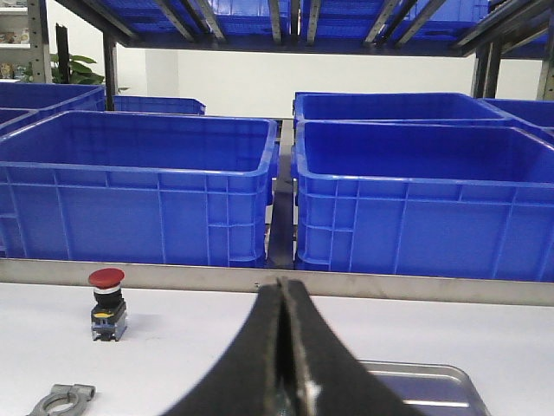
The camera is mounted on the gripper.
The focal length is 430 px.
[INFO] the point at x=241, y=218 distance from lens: 586 millimetres
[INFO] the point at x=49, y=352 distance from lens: 468 millimetres
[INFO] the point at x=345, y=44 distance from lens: 2239 millimetres
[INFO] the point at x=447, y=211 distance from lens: 564 millimetres
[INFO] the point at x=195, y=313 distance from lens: 554 millimetres
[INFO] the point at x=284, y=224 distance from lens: 737 millimetres
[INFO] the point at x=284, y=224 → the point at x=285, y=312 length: 643 millimetres
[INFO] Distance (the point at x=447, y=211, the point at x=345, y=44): 1871 millimetres
